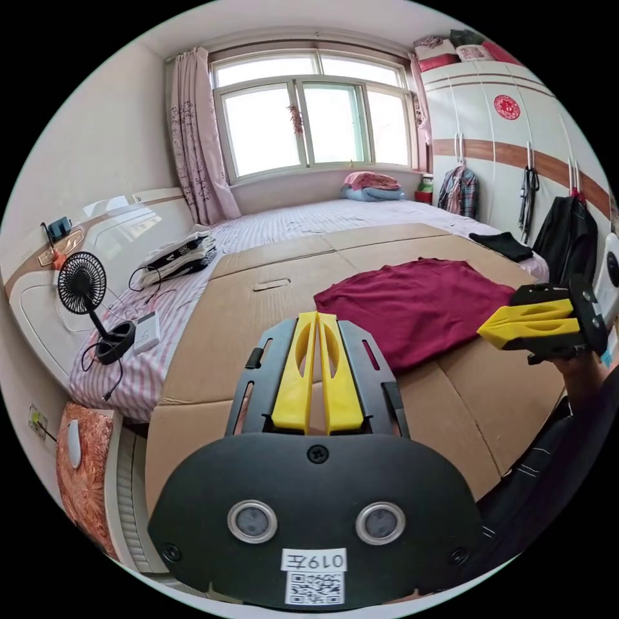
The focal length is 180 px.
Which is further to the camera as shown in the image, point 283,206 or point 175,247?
point 283,206

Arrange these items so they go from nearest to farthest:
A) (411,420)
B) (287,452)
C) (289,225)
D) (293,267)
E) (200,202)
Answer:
(287,452) < (411,420) < (293,267) < (289,225) < (200,202)

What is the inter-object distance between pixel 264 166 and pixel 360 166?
210.8 centimetres

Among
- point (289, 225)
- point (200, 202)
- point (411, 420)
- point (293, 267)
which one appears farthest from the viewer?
point (200, 202)

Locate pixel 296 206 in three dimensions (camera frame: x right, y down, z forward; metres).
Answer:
(-0.335, -2.124, 3.190)

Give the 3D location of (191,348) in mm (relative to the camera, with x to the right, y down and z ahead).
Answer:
(-448, 124, 572)

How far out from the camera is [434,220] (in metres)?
1.672

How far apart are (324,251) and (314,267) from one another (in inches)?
8.73

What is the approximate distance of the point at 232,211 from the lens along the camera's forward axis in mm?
3129

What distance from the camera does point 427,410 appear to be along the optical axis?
33.0 centimetres

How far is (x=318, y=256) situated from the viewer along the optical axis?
1.050 m

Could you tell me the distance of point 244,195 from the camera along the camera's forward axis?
310.1 centimetres

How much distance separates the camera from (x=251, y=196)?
3.149 m

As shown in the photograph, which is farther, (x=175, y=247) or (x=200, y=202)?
(x=200, y=202)

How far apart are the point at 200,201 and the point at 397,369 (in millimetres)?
4257

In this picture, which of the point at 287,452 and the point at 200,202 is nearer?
the point at 287,452

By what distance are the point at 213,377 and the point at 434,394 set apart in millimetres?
602

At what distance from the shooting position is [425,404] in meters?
0.341

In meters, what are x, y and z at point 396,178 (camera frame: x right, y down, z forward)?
(1.952, -3.212, 3.335)

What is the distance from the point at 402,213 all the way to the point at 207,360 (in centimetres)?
251.7

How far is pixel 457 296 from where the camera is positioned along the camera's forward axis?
56.9 cm

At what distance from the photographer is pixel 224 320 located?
2.219ft

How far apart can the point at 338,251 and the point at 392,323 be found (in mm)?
690
